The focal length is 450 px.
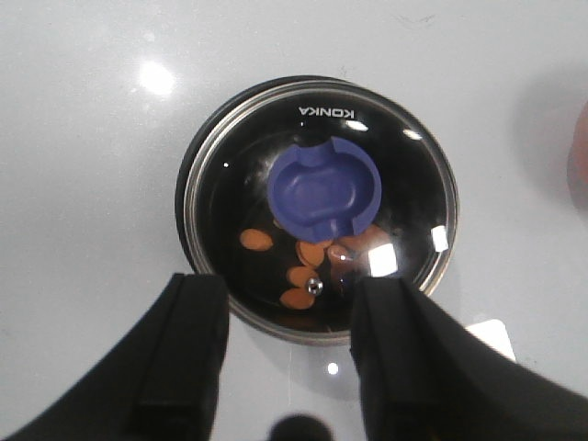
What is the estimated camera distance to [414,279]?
283 millimetres

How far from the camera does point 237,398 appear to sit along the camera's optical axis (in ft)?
1.149

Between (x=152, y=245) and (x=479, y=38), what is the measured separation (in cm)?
33.7

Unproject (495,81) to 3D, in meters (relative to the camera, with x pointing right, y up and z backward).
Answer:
(0.178, 0.105, -0.402)

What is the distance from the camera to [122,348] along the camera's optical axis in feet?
0.278

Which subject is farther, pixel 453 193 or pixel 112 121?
pixel 112 121

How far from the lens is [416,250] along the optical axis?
285 millimetres

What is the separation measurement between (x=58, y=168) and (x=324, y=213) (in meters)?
0.250

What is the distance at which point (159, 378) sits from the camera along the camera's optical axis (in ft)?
0.260

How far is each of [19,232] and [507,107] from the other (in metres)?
0.422

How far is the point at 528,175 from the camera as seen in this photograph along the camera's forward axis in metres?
0.389

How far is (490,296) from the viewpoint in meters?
0.371

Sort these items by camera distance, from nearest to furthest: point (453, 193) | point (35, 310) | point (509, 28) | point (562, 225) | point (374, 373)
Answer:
point (374, 373), point (453, 193), point (35, 310), point (562, 225), point (509, 28)

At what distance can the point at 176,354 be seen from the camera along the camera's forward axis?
86mm

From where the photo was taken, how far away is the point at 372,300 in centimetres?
10.5

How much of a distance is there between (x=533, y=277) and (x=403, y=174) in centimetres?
17.3

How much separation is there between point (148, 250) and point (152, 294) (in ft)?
0.116

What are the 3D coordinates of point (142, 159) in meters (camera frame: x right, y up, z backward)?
(-0.127, 0.034, -0.377)

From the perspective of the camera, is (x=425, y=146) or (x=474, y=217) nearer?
(x=425, y=146)

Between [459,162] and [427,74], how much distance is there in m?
0.083

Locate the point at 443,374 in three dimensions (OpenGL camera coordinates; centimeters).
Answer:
(2.7, -3.1, -8.1)

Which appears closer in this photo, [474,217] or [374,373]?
[374,373]

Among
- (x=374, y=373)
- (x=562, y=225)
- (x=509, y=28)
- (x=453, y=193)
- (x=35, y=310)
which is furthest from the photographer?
(x=509, y=28)
